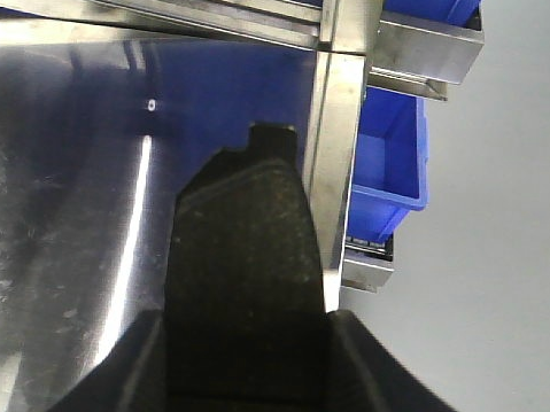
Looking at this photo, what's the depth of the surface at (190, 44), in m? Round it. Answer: Approximately 0.67 m.
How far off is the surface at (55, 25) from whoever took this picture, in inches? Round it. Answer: Maybe 27 in.
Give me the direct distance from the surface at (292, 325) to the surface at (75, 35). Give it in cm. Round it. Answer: They're about 65 cm apart.
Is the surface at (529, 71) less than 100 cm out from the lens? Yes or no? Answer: No
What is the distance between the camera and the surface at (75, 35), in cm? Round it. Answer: Its depth is about 67 cm.
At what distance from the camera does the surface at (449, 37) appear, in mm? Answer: It's 696 mm away.
